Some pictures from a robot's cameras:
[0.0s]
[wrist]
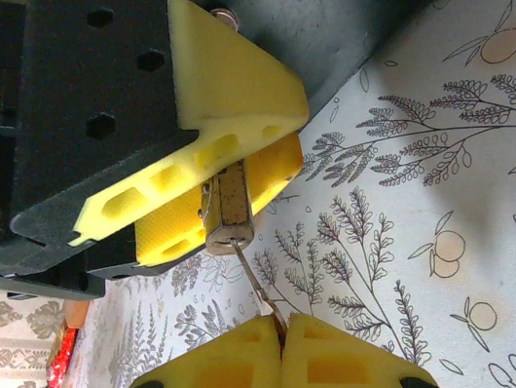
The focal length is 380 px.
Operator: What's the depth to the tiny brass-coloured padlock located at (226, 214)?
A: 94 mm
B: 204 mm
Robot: A
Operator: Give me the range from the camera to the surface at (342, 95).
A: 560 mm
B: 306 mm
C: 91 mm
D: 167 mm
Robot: D
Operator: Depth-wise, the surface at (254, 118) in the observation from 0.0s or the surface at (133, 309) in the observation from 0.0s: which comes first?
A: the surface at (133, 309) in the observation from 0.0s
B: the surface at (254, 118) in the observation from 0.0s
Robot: B
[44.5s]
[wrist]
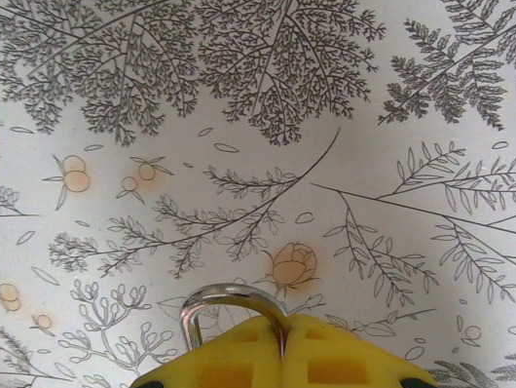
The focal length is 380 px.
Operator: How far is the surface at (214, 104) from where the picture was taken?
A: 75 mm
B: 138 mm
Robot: B
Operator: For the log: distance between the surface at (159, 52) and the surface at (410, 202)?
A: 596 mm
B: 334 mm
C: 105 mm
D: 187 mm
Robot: C
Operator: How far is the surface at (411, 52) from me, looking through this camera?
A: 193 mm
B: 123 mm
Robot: B
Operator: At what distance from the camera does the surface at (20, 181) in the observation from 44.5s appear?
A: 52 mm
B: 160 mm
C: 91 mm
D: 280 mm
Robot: B
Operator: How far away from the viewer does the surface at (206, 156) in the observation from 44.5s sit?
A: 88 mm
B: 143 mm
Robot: B
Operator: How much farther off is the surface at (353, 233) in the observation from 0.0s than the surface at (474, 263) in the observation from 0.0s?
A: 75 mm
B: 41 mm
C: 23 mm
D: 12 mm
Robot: B
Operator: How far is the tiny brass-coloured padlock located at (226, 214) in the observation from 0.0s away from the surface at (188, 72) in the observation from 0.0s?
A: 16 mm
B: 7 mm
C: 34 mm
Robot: C
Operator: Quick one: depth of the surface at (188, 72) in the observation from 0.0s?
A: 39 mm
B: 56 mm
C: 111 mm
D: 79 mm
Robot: D
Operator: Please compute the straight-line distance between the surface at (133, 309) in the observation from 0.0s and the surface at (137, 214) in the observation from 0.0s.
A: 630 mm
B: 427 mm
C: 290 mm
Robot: C
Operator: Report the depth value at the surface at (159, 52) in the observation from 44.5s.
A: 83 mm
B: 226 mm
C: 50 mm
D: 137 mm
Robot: D
